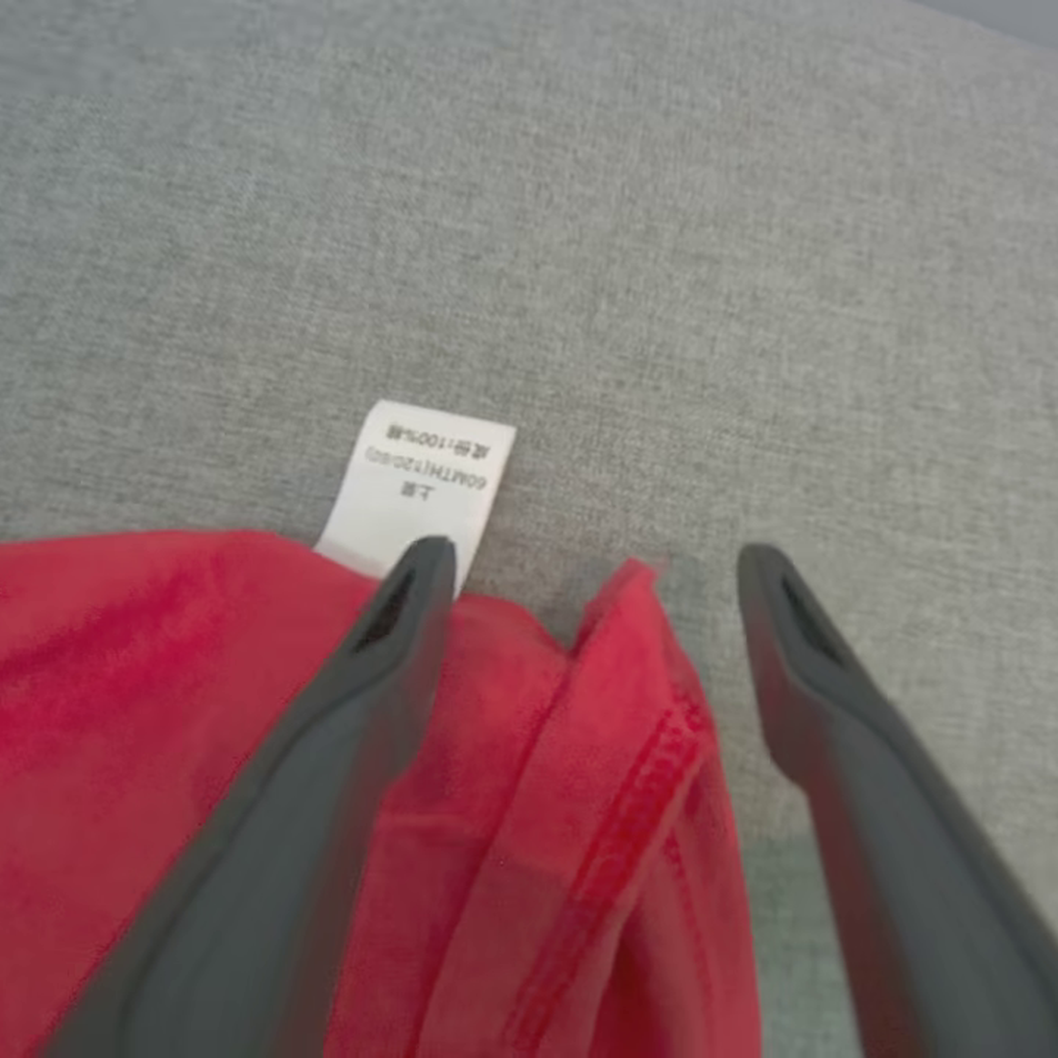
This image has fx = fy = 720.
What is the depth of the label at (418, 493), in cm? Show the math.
Actual span ~ 2.5 cm
Opposite edges: (346, 470), (490, 517)
Span in the image = sqrt((490 - 346)**2 + (517 - 470)**2) = 151 px
Distance from the camera = focal length * actual span / span in the image = 720 * 2.5 / 151 = 11.9 cm
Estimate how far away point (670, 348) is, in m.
0.134
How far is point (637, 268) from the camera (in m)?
0.137
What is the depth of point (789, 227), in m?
0.146
